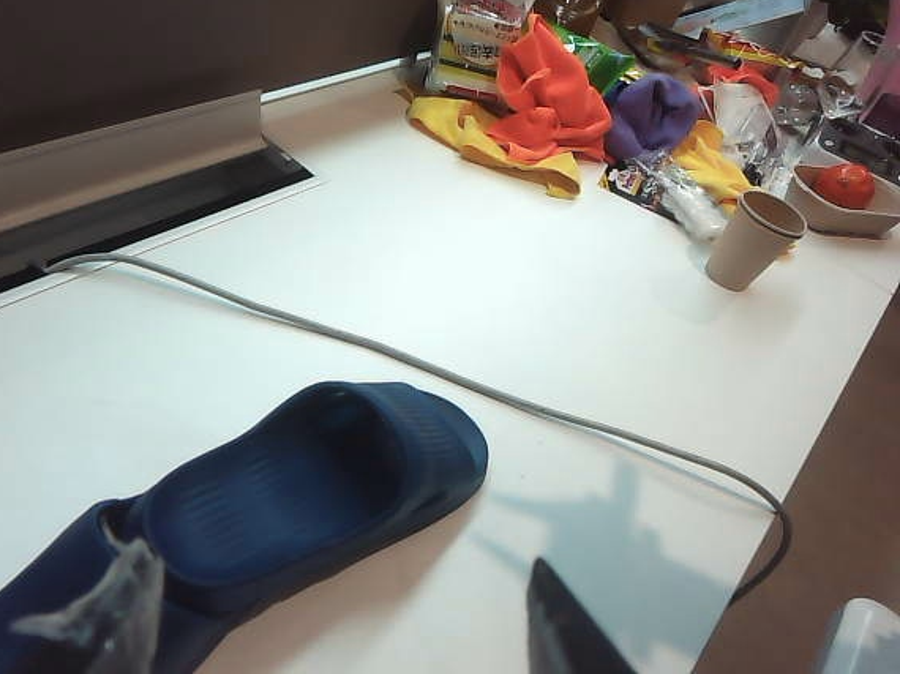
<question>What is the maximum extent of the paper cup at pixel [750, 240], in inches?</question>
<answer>4.5 inches</answer>
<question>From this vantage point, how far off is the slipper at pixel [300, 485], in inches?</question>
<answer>18.4 inches</answer>
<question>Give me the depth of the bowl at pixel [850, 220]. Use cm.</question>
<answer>98.1 centimetres</answer>
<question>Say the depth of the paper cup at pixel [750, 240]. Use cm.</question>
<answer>79.8 centimetres</answer>
